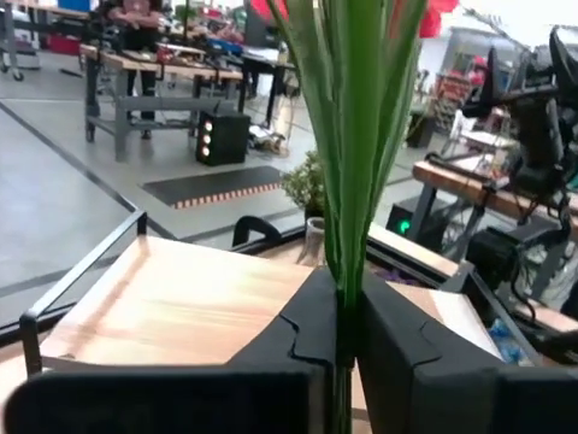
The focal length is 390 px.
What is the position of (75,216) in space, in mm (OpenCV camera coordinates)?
(-1302, -3, 2444)

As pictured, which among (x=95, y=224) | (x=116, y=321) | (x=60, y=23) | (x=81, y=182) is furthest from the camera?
(x=60, y=23)

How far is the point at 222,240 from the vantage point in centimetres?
256.2

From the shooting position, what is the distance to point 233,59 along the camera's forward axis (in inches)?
161.35

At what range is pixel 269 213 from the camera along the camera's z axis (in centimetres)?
307.8

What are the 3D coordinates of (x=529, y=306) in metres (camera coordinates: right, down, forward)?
(0.441, 0.165, 0.685)

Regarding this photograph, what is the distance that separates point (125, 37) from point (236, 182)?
151.9cm

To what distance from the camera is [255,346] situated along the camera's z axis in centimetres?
6.4

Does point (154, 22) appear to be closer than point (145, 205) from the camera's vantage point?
No

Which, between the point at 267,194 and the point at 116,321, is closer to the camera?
the point at 116,321

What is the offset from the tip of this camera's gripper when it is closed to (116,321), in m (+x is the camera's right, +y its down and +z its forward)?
(-0.161, 0.067, 0.224)

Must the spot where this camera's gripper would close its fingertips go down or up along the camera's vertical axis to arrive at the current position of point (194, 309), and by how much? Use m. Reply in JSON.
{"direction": "down", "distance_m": 0.065}

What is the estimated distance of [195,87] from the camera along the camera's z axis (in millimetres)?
3904

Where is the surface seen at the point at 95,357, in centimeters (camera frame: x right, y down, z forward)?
(-14.4, 10.5, 29.6)

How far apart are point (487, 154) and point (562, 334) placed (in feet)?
5.47

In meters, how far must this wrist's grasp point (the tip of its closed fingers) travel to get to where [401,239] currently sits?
0.90

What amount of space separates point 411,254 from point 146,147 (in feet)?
11.42

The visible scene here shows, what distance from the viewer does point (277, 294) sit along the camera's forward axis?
1.333ft

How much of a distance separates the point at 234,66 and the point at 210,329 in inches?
161.12

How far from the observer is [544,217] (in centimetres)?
77.2

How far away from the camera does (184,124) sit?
390.1 cm

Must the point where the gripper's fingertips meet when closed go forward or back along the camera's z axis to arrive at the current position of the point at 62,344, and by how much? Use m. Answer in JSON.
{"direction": "forward", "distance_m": 0.192}

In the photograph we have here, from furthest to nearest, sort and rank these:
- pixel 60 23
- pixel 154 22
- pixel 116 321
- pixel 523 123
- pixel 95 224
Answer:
pixel 60 23, pixel 154 22, pixel 95 224, pixel 523 123, pixel 116 321

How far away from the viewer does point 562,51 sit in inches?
19.44

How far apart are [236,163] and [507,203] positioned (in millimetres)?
2853

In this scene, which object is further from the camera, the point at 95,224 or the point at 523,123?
the point at 95,224

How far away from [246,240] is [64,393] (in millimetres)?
791
